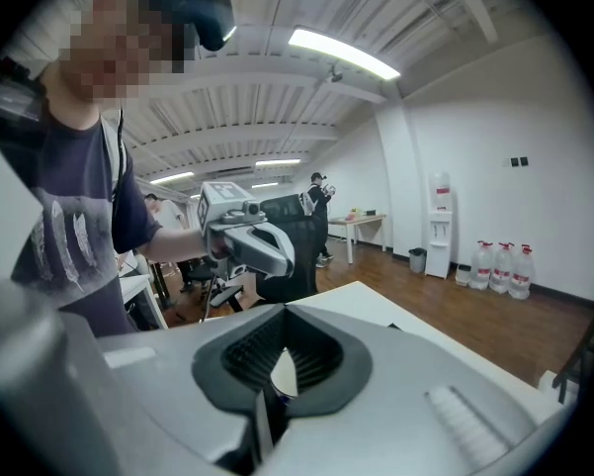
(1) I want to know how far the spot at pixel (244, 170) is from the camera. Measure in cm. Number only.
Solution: 487
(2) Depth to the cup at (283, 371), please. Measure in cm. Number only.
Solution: 25
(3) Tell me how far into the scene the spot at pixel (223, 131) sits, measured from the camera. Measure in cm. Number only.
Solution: 255
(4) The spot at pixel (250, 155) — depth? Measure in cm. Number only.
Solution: 420
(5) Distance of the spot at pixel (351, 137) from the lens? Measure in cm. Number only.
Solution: 298
